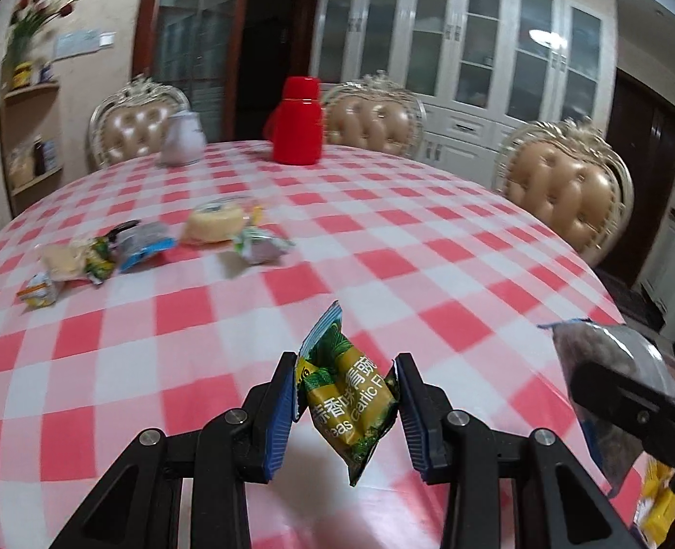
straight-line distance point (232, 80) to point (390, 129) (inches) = 47.4
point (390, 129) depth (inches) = 48.3
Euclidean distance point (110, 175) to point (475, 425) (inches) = 36.1
